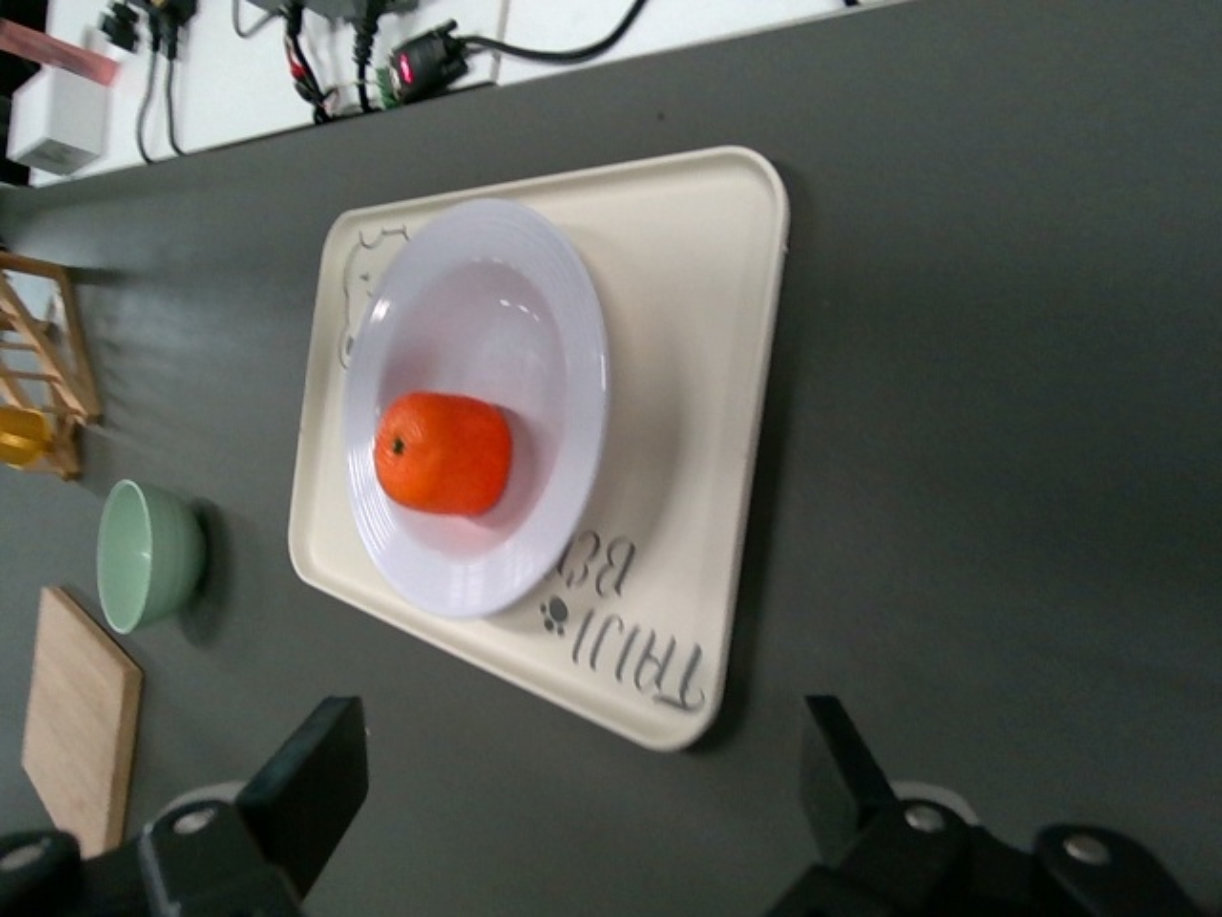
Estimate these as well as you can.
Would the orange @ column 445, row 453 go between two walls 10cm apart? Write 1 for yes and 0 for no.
1
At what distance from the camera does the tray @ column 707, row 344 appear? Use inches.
13.1
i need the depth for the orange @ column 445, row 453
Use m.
0.371
